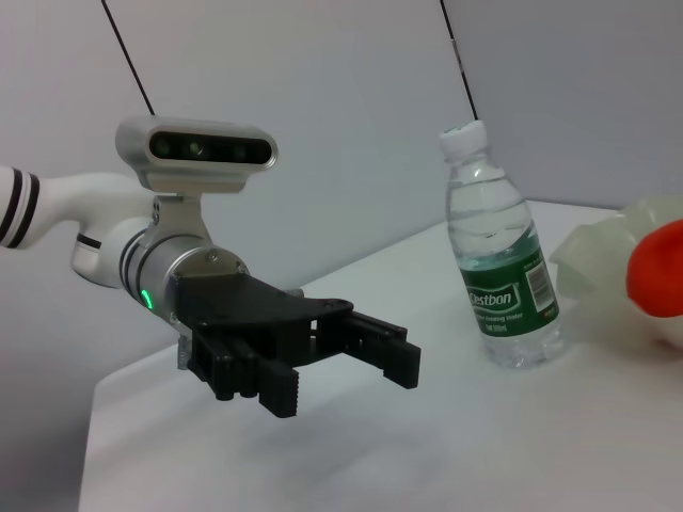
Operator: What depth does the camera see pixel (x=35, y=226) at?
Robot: 43.7 centimetres or so.
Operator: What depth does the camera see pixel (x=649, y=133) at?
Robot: 64.5 centimetres or so.
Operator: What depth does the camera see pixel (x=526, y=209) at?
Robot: 45.6 centimetres or so.
